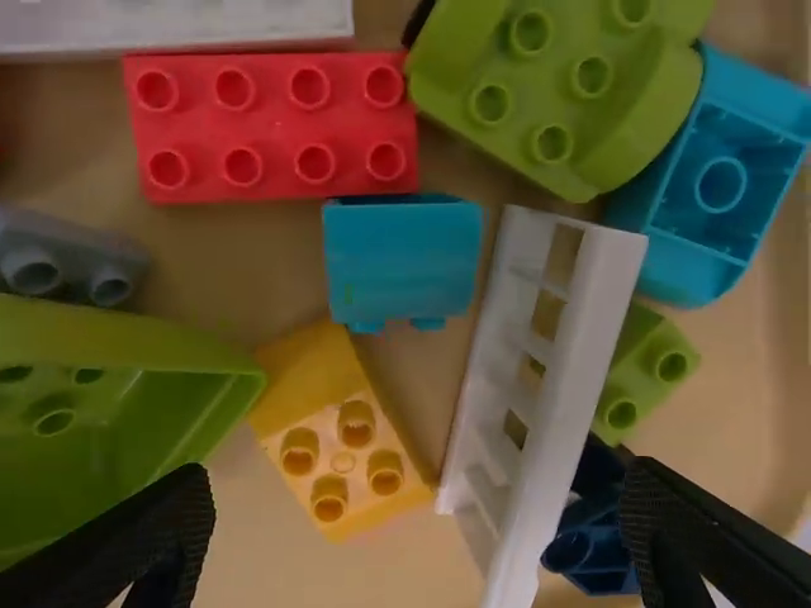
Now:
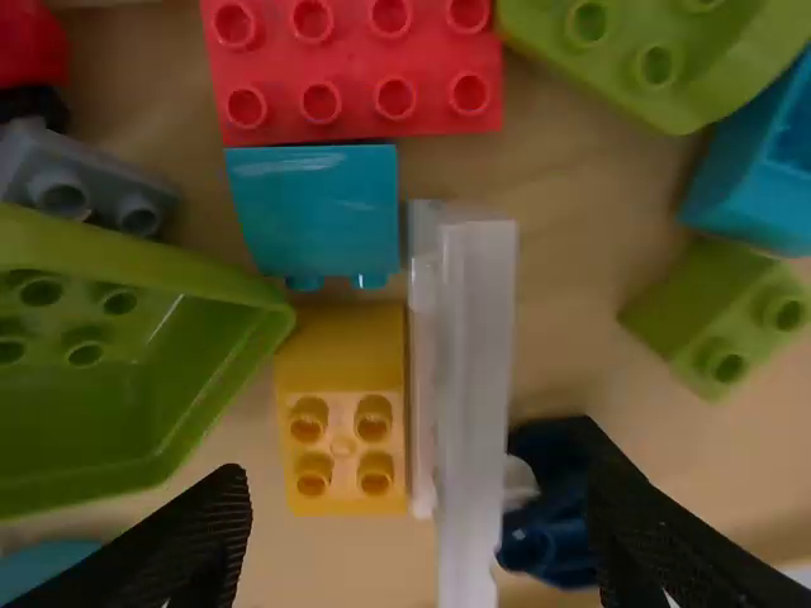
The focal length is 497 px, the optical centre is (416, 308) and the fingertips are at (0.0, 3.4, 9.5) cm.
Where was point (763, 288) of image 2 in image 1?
[651, 341]
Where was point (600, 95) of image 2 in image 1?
[505, 166]
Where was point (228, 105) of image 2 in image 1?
[150, 167]
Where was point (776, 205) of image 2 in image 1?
[663, 266]
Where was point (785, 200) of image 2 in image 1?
[670, 262]
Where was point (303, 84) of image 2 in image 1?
[225, 148]
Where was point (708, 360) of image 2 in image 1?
[606, 407]
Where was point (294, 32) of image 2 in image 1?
[216, 100]
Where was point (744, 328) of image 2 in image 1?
[635, 378]
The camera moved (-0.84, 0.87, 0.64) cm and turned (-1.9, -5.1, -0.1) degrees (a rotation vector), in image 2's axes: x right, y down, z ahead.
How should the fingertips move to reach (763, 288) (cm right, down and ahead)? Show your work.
In image 1: (651, 341)
Lens distortion: small
Without the rotation = (651, 341) rotated by (1.9, 5.1, 0.1) degrees = (707, 326)
Shift in x = 707 − 763 = -56 px
Pixels from centre = 707 − 416 = 291 px
Depth = (focal length × move right − pixels from centre × move ahead) ÷ shift = (497 × (-0.84) − 291 × 0.64) ÷ (-56) = (-417.48 − 186.24) ÷ (-56) = -603.72 ÷ (-56) = 10.8 cm
Right of the camera = (x − centre x) × depth ÷ focal length = (763 − 416) × 10.8 ÷ 497 = 7.5 cm
Down from the camera = (y − centre y) × depth ÷ focal length = (288 − 308) × 10.8 ÷ 497 = -0.4 cm
Offset = (right, down, depth) − fingertips = (7.5, -0.4, 10.8) − (0.0, 3.4, 9.5) = (7.5, -3.8, 1.3) cm
Would closing now pinch that exact spot? no
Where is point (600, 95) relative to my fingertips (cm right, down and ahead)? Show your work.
In image 1: (505, 166)
Lens distortion: small
Without the rotation = (505, 166) rotated by (1.9, 5.1, 0.1) degrees = (553, 145)
Shift in y = 145 − 95 = 50 px
Pixels from centre = 145 − 308 = -163 px
Depth = (focal length × move down − pixels from centre × move ahead) ÷ shift = (497 × 0.87 − (-163) × 0.64) ÷ 50 = (432.39 − (-104.32)) ÷ 50 = 536.71 ÷ 50 = 10.7 cm
Right of the camera = (x − centre x) × depth ÷ focal length = (600 − 416) × 10.7 ÷ 497 = 4.0 cm
Down from the camera = (y − centre y) × depth ÷ focal length = (95 − 308) × 10.7 ÷ 497 = -4.6 cm
Offset = (right, down, depth) − fingertips = (4.0, -4.6, 10.7) − (0.0, 3.4, 9.5) = (4.0, -8.0, 1.2) cm
Would closing now pinch that exact spot? no
